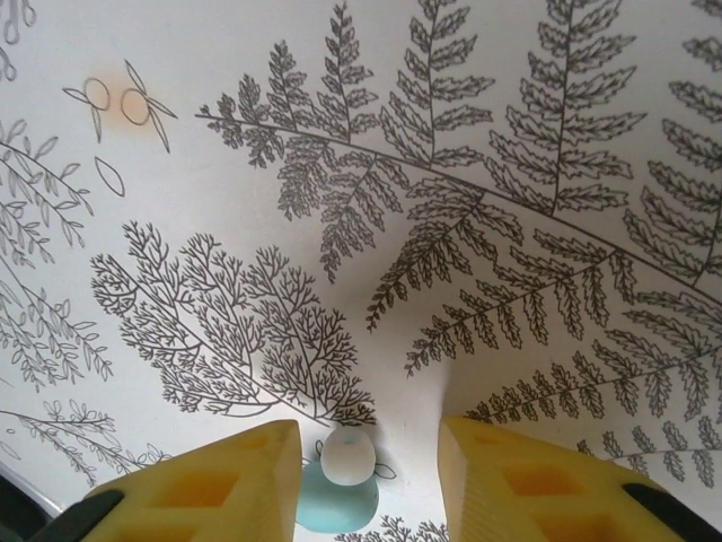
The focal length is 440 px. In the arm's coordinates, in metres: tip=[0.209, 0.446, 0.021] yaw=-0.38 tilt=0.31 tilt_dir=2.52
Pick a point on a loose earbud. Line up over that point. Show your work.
Loose earbud: pixel (341, 480)
Spot straight below the gripper: (378, 418)
Offset right in the picture ≈ -0.006 m
Offset up in the picture ≈ -0.010 m
Picture right, in the arm's axes = (cos(yaw), sin(yaw)) = (cos(-0.38), sin(-0.38)) = (0.929, -0.371)
Picture up, in the arm's axes = (-sin(yaw), cos(yaw)) = (0.371, 0.929)
Move = offset right × picture right + offset up × picture up = -0.006 × (0.929, -0.371) + (-0.010) × (0.371, 0.929) = (-0.009, -0.007) m
Target = tip + move = (0.209, 0.446) + (-0.009, -0.007) = (0.200, 0.439) m
Distance to move = √((-0.009)² + (-0.007)²) = 0.011 m
Already lined up (within 0.02 m)? 0.011 < 0.02, so yes
